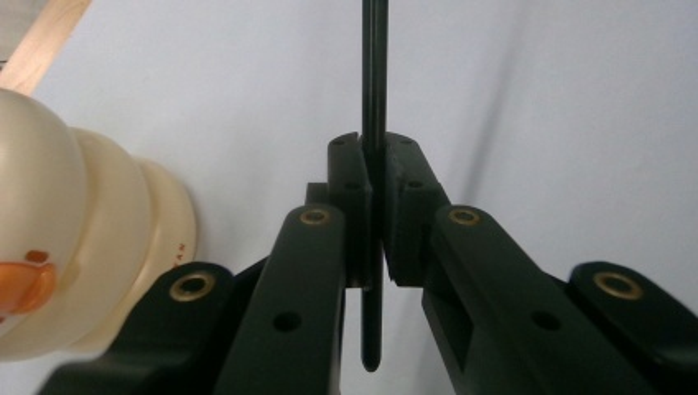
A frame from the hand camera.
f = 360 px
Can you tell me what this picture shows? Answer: A black robotic gripper holds a thin dark rod above a pale surface, with a cream-colored rounded object with an orange part on the left.
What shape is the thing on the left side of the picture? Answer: It is rounded, with bulging tiers like stacked rings.
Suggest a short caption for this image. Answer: Black gripper holding a slim rod
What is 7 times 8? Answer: 56
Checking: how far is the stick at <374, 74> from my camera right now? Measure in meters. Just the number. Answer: 0.097
